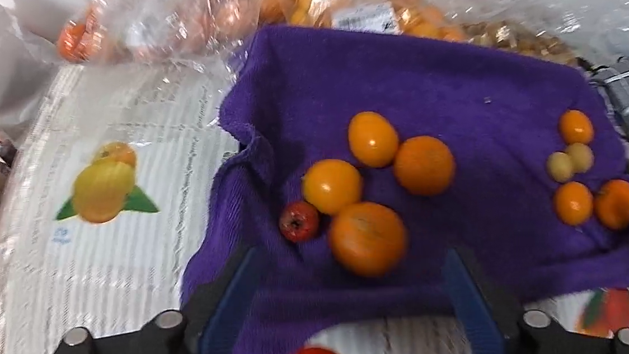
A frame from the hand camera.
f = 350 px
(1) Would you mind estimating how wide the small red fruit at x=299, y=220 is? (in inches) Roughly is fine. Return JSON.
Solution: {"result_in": 1}
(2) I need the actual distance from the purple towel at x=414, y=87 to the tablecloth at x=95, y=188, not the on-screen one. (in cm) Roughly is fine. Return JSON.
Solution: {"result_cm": 27}
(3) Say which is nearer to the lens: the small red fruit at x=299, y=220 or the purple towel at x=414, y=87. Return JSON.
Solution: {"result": "small red fruit"}
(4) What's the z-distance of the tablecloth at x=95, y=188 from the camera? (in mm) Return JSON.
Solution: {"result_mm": 195}
